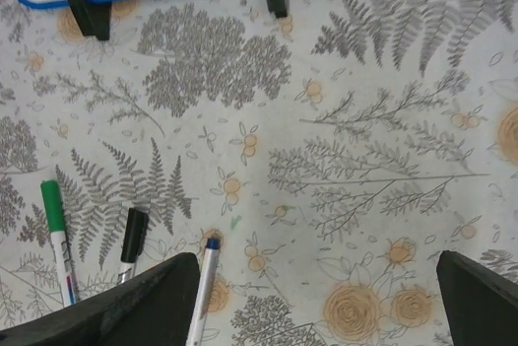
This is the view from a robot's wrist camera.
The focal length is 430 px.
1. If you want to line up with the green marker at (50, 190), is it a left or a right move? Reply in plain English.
To bring the tool in line with the green marker at (50, 190), nudge it left.
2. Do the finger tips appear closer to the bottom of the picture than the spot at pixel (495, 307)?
No.
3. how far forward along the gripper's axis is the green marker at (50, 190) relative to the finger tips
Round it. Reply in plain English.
Along where the gripper points, the separation between its tips and the green marker at (50, 190) is 6 in.
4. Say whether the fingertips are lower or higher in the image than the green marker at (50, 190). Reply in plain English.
The fingertips are lower in the image.
